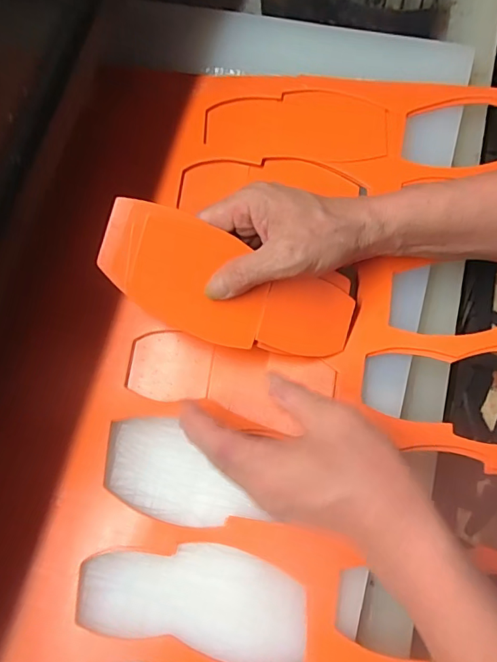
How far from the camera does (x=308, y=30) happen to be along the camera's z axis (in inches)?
17.91

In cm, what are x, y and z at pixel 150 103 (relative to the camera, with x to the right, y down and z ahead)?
(-9.7, -22.6, 45.2)

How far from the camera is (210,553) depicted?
32.9 cm

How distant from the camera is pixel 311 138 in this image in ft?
1.401

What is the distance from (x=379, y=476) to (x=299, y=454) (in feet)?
0.140

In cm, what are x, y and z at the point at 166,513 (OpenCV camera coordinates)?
(-6.1, 13.5, 33.8)

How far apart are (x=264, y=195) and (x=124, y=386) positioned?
7.16 inches

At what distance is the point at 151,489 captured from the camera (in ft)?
1.132

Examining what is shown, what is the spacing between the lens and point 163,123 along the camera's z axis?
0.463 meters

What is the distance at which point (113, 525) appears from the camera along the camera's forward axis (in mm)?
336

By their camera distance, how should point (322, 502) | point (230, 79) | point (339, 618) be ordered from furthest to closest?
point (230, 79) → point (339, 618) → point (322, 502)

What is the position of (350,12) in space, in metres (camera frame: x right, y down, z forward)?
(0.096, -0.302, 0.432)

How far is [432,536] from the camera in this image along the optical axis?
222 millimetres

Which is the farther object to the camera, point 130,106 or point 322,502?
point 130,106

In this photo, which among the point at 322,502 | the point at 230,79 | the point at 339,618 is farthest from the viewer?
the point at 230,79

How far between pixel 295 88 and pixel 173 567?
417mm

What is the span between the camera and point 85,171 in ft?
1.569

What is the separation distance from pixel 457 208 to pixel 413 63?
231mm

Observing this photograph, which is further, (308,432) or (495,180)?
(495,180)

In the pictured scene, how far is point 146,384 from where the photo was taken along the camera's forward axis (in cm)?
36.3

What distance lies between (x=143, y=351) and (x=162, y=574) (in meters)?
0.166

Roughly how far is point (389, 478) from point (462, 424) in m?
0.192

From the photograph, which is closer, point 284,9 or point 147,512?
point 147,512
